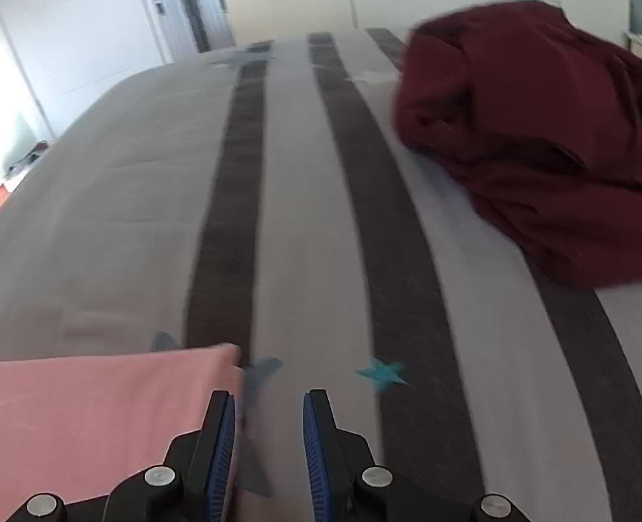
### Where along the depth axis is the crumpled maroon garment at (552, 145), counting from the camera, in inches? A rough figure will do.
8 in

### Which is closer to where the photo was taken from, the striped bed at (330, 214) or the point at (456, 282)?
The point at (456, 282)

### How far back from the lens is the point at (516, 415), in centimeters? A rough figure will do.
14 cm

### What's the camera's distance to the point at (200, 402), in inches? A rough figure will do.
5 in

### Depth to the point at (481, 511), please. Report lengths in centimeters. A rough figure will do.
6 cm

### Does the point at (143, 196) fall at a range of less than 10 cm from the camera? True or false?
False

